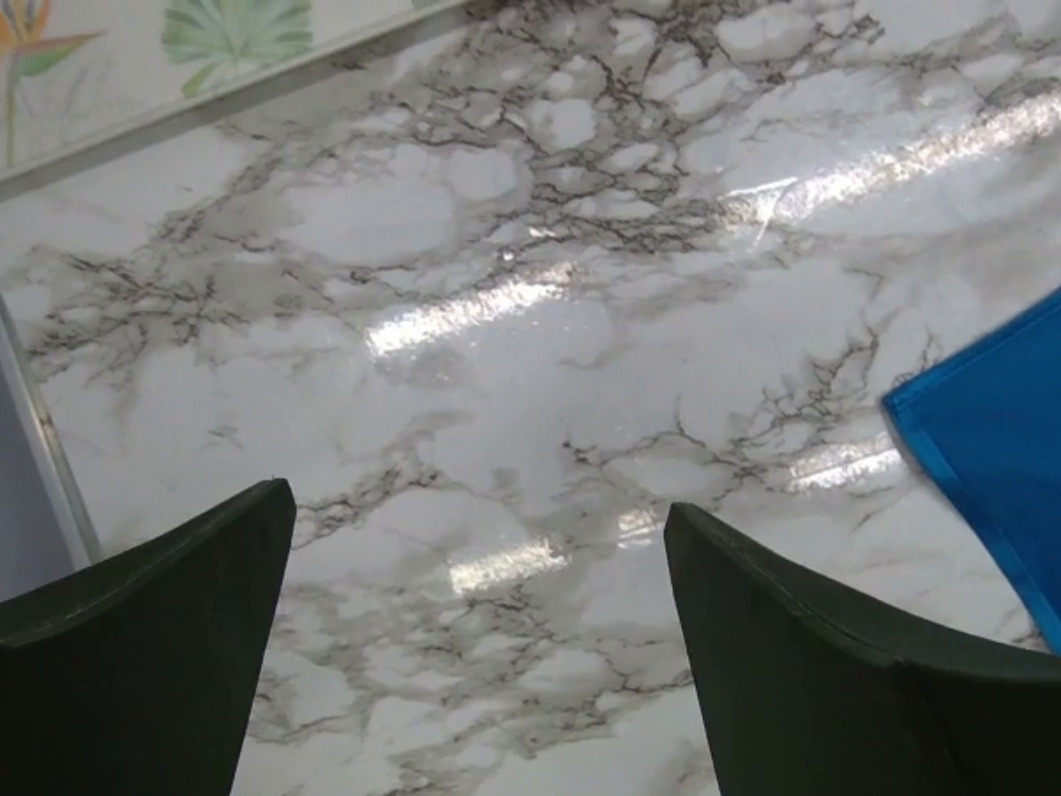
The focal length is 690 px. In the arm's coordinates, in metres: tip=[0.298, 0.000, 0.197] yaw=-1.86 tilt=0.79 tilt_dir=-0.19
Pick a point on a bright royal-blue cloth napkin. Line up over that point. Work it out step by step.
Bright royal-blue cloth napkin: at (977, 419)
Where the gripper would land: (524, 436)
Error right in the image ≈ 0.204 m
Error up in the image ≈ 0.010 m
Image right, in the arm's axes = (cos(yaw), sin(yaw)) = (cos(-1.86), sin(-1.86)) = (-0.285, -0.958)
Image up, in the arm's axes = (-sin(yaw), cos(yaw)) = (0.958, -0.285)
Move = error right × image right + error up × image up = 0.204 × (-0.285, -0.958) + 0.010 × (0.958, -0.285) = (-0.049, -0.198) m
Goal = tip + move = (0.298, 0.000) + (-0.049, -0.198) = (0.249, -0.198) m
Distance to move = √((-0.049)² + (-0.198)²) = 0.204 m
Lined up before moving (within 0.02 m)? 0.204 ≥ 0.02, so no
